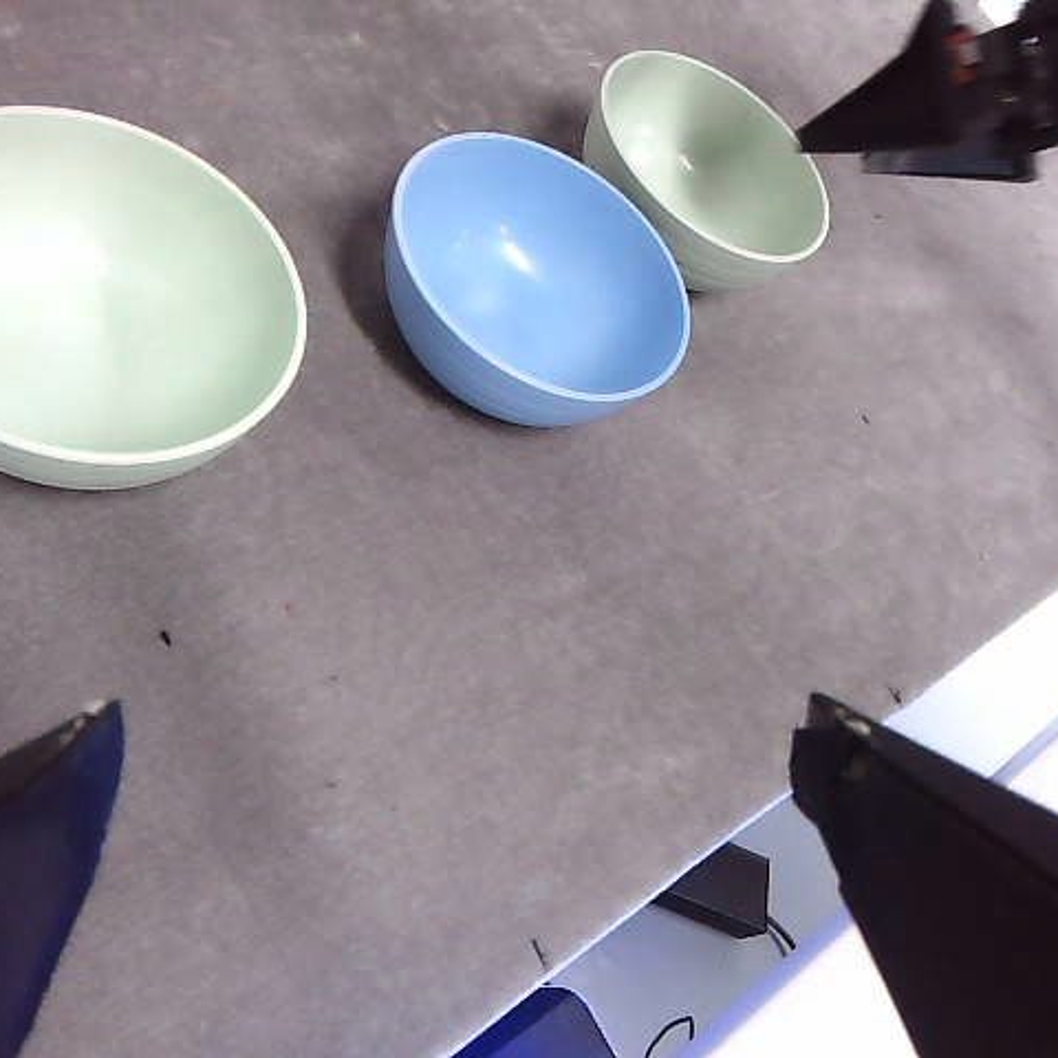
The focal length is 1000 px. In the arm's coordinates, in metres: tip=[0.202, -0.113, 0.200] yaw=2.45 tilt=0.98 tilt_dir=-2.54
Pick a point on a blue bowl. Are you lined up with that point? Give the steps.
Blue bowl: pixel (536, 278)
Going straight down, the gripper lands at: (205, 969)
Offset right in the image ≈ 0.110 m
Offset up in the image ≈ 0.301 m
Image right, in the arm's axes = (cos(yaw), sin(yaw)) = (cos(2.45), sin(2.45)) = (-0.770, 0.638)
Image up, in the arm's axes = (-sin(yaw), cos(yaw)) = (-0.638, -0.770)
Move = offset right × image right + offset up × image up = 0.110 × (-0.770, 0.638) + 0.301 × (-0.638, -0.770) = (-0.277, -0.162) m
New position = tip + move = (0.202, -0.113) + (-0.277, -0.162) = (-0.075, -0.275) m
Length of the move = √((-0.277)² + (-0.162)²) = 0.321 m
Lined up (within 0.02 m)? 0.321 ≥ 0.02, so no
